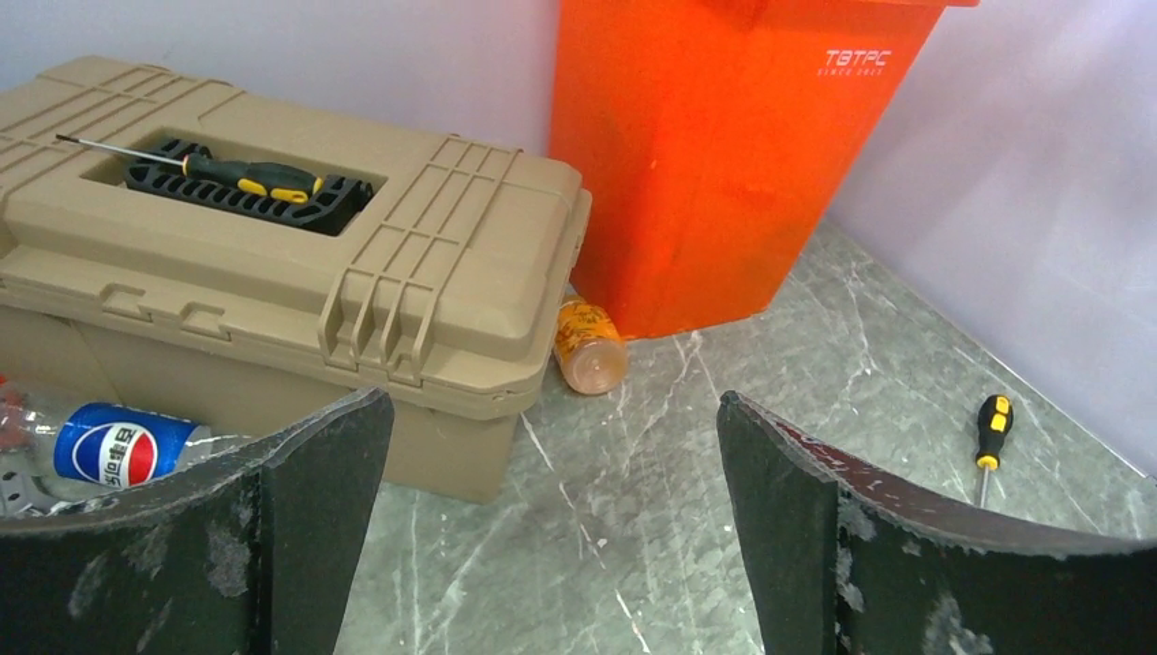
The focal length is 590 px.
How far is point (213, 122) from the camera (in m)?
0.43
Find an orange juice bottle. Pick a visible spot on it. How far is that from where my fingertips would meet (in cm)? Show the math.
Where the fingertips would meet: at (552, 400), depth ~ 14.9 cm
Orange juice bottle: at (588, 341), depth ~ 54.0 cm
Ahead = object depth - fingertip depth = 54.0 - 14.9 = 39.1 cm
Right of the fingertips ~ 1.7 cm
Down from the fingertips ~ -0.8 cm
Straight-line distance = sqrt(ahead**2 + right**2 + down**2) = sqrt(39.1**2 + 1.7**2 + (-0.8)**2) = 39.1 cm
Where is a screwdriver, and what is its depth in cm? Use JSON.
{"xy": [266, 178], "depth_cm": 38.4}
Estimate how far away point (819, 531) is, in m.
0.09
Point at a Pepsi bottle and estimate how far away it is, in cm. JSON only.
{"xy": [94, 446], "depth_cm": 40.6}
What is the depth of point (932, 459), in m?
0.60
